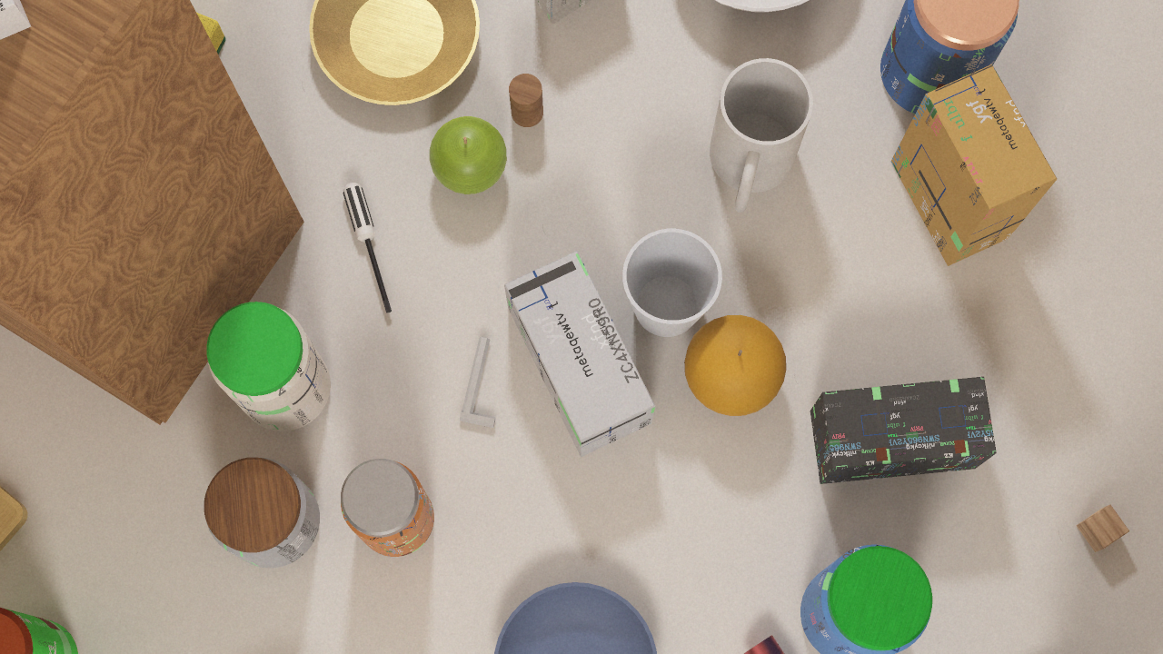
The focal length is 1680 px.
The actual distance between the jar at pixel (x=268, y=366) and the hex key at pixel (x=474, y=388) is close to 0.2m.
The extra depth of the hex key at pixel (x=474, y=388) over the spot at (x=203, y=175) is 0.2m.
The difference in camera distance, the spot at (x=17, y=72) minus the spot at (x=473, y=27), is -0.5m.
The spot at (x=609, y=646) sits 1.3m from the camera.
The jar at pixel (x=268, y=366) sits 1.2m from the camera.
